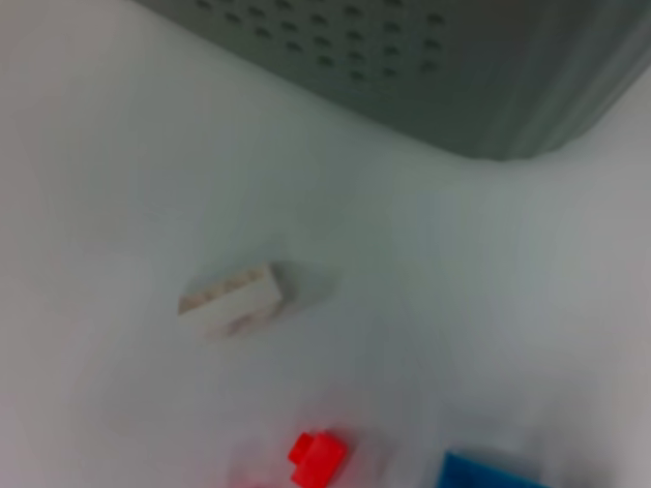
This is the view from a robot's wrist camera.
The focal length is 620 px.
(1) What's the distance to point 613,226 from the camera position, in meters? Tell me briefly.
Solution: The range from the camera to point 613,226 is 0.208 metres.
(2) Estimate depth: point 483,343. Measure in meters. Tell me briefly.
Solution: Point 483,343 sits 0.203 metres from the camera.
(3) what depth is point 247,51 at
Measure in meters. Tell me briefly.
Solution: The scene depth at point 247,51 is 0.207 metres.
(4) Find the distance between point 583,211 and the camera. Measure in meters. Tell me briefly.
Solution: From the lens, point 583,211 is about 0.210 metres away.
